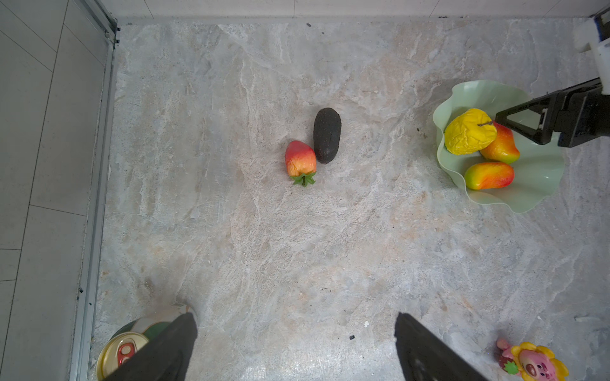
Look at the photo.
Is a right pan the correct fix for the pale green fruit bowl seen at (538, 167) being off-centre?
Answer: yes
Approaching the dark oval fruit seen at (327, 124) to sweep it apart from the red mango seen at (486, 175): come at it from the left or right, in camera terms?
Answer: right
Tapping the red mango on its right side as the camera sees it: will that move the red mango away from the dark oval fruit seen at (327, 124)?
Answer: no
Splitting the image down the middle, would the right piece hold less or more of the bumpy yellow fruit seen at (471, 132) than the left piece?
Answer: more
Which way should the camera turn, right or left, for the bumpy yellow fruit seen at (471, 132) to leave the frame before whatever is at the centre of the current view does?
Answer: left
